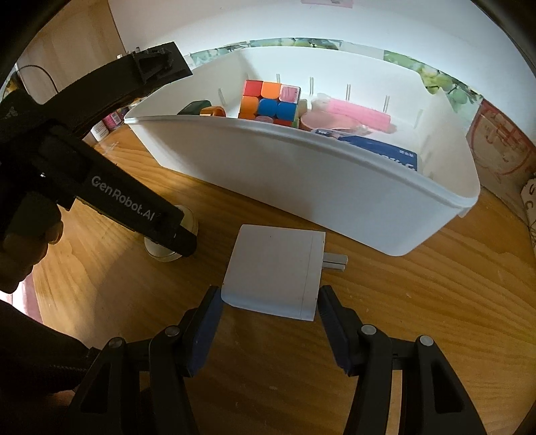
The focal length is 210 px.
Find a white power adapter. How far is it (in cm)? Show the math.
Location: (274, 271)
Endpoints: (275, 316), (293, 228)
Apparent size = √((293 − 275)² + (316 − 228)²) = 90 px
Real size ≈ 5.2 cm
Depth = focal length × real size / apparent size = 210 × 5.2 / 90 = 12.1 cm
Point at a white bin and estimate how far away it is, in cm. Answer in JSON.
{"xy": [302, 187], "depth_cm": 12.5}
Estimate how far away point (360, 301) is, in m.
0.129
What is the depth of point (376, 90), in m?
0.207
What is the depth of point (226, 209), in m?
0.178
